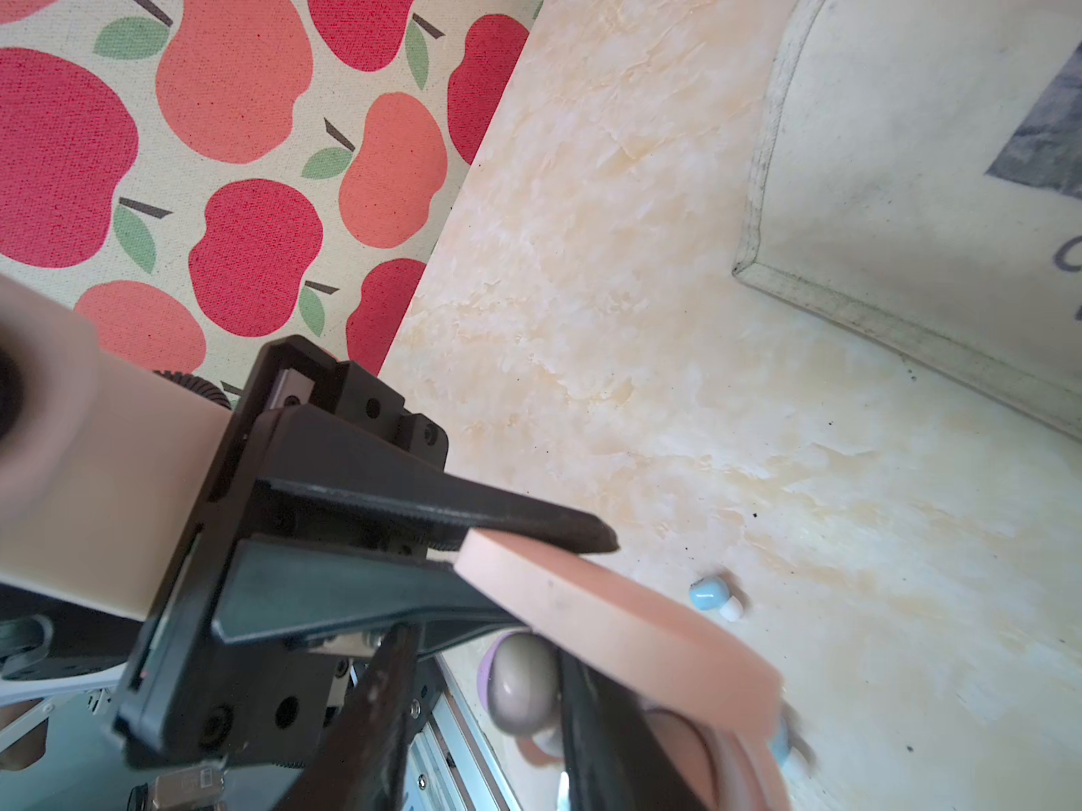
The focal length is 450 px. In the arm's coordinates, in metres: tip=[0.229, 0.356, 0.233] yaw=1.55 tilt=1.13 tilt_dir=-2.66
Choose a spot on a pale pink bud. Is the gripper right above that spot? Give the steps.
Pale pink bud: pixel (520, 684)
Going straight down, the gripper lands at: (486, 649)
Gap right in the image: about 0.010 m
Gap up in the image: about -0.005 m
Image right, in the arm's axes = (cos(yaw), sin(yaw)) = (cos(1.55), sin(1.55)) = (0.021, 1.000)
Image up, in the arm's axes = (-sin(yaw), cos(yaw)) = (-1.000, 0.021)
Move = gap right * image right + gap up * image up = 0.010 * (0.021, 1.000) + (-0.005) * (-1.000, 0.021) = (0.005, 0.010) m
New position = tip + move = (0.229, 0.356) + (0.005, 0.010) = (0.234, 0.366) m
Length of the move = sqrt(0.005^2 + 0.010^2) = 0.011 m
Lined up (within 0.02 m)? 0.011 < 0.02, so yes
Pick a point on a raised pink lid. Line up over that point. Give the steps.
Raised pink lid: pixel (638, 633)
Going straight down, the gripper lands at: (486, 649)
Gap right in the image: about 0.041 m
Gap up in the image: about 0.004 m
Image right, in the arm's axes = (cos(yaw), sin(yaw)) = (cos(1.55), sin(1.55)) = (0.021, 1.000)
Image up, in the arm's axes = (-sin(yaw), cos(yaw)) = (-1.000, 0.021)
Move = gap right * image right + gap up * image up = 0.041 * (0.021, 1.000) + 0.004 * (-1.000, 0.021) = (-0.003, 0.041) m
New position = tip + move = (0.229, 0.356) + (-0.003, 0.041) = (0.226, 0.397) m
Length of the move = sqrt((-0.003)^2 + 0.041^2) = 0.041 m
Lined up before the move (within 0.02 m)? 0.041 >= 0.02, so no
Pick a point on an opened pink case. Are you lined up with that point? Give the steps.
Opened pink case: pixel (743, 765)
Going straight down, the gripper lands at: (486, 649)
Gap right in the image: about 0.042 m
Gap up in the image: about -0.013 m
Image right, in the arm's axes = (cos(yaw), sin(yaw)) = (cos(1.55), sin(1.55)) = (0.021, 1.000)
Image up, in the arm's axes = (-sin(yaw), cos(yaw)) = (-1.000, 0.021)
Move = gap right * image right + gap up * image up = 0.042 * (0.021, 1.000) + (-0.013) * (-1.000, 0.021) = (0.014, 0.042) m
New position = tip + move = (0.229, 0.356) + (0.014, 0.042) = (0.243, 0.398) m
Length of the move = sqrt(0.014^2 + 0.042^2) = 0.044 m
Lined up (within 0.02 m)? 0.044 >= 0.02, so no
